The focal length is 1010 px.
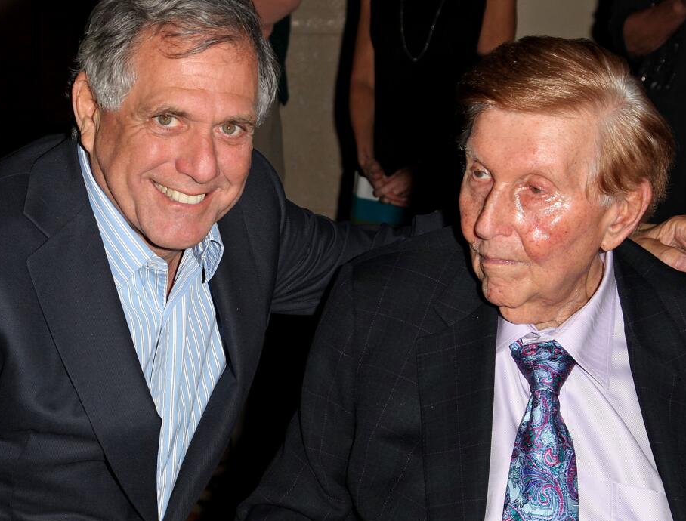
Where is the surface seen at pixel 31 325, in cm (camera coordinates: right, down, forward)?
(-48, 10, 155)

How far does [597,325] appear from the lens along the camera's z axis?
176cm

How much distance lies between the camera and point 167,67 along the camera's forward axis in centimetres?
160

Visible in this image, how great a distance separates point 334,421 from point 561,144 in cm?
60

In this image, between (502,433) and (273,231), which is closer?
(502,433)

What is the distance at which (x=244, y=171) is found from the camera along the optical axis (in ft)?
5.70

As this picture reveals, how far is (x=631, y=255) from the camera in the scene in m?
1.87

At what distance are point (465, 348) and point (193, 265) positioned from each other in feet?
1.69

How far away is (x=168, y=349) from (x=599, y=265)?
79 centimetres

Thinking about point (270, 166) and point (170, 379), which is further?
point (270, 166)

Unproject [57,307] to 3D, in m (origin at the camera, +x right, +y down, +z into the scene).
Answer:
(-0.45, 0.07, 1.57)

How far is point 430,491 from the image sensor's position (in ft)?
5.40

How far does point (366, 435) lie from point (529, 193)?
48 cm

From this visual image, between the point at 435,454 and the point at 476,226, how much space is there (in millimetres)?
384

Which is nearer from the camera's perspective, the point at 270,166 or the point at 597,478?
the point at 597,478

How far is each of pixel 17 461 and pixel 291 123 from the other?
3903mm

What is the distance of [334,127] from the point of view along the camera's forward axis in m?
5.33

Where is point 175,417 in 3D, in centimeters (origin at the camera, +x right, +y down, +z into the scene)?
(-30, 28, 178)

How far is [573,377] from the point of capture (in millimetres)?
1706

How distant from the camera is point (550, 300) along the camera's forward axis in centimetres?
172

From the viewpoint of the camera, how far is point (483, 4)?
3301 millimetres
